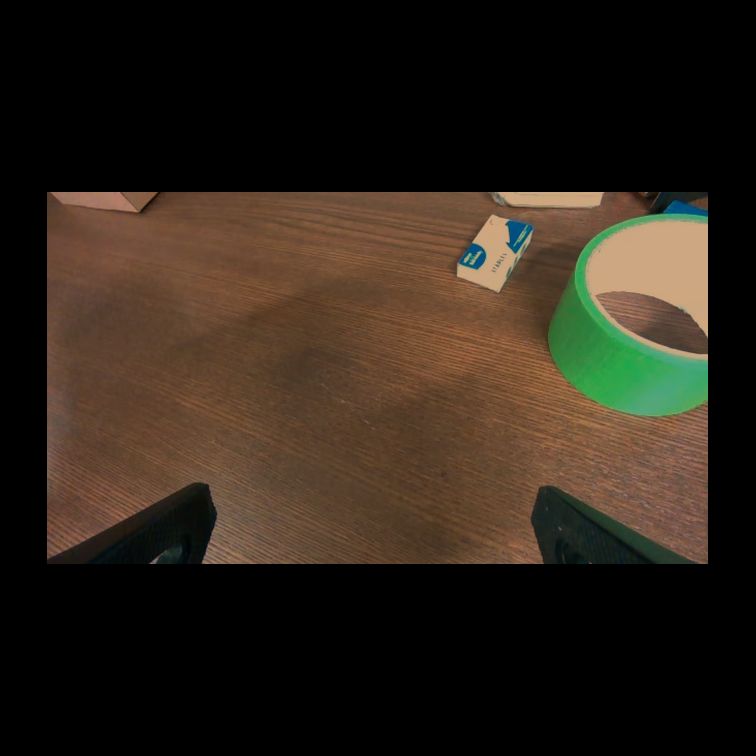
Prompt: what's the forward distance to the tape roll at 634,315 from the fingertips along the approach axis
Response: About 4.9 inches

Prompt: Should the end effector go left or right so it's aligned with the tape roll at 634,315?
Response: Right

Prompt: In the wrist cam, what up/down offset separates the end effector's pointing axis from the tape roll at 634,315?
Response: 0.9 inches up

